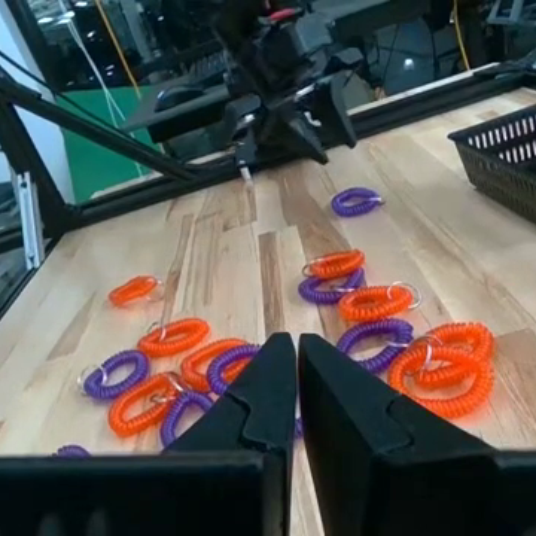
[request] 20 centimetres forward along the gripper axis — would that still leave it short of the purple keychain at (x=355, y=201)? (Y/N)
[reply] Y
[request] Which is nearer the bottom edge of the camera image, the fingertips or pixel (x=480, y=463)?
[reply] pixel (x=480, y=463)
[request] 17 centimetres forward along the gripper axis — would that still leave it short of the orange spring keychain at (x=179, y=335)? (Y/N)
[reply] Y
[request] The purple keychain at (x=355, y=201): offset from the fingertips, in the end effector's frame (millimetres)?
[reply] 101 millimetres right, 60 millimetres down, 425 millimetres forward
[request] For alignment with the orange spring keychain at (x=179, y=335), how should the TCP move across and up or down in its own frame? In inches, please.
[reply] 2.9 inches left, 5.6 inches down
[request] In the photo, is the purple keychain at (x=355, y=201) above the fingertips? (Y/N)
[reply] Y
